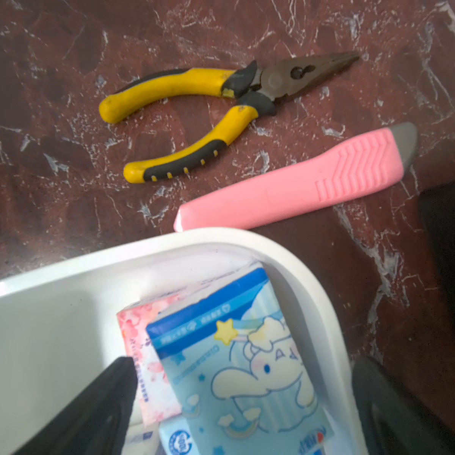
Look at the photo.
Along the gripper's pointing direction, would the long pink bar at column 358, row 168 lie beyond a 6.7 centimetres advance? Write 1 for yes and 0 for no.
1
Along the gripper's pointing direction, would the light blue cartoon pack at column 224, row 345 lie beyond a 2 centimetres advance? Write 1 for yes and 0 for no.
0
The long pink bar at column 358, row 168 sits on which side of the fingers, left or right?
Right
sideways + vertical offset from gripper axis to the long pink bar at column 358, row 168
Right: 6.8 centimetres / up: 4.7 centimetres
